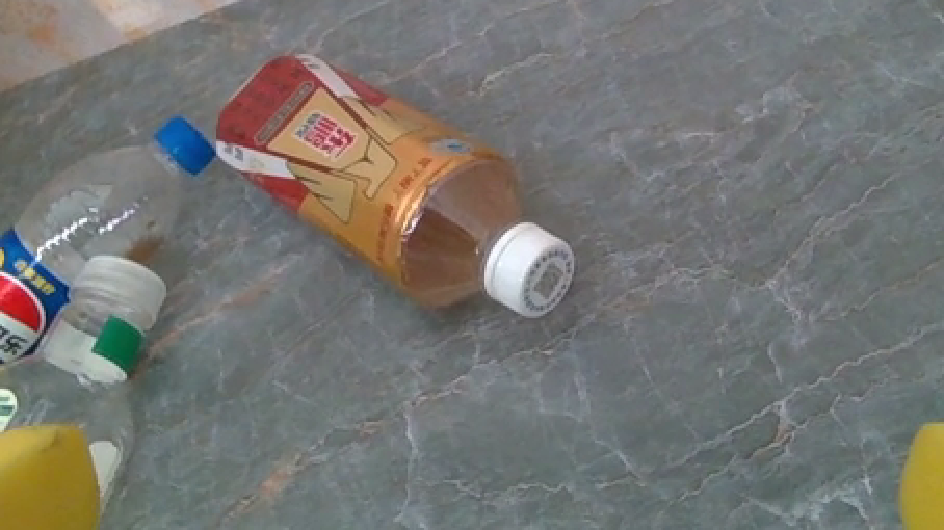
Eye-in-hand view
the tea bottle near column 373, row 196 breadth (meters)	0.060
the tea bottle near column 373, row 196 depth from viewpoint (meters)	0.302
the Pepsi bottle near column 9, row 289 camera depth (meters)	0.386
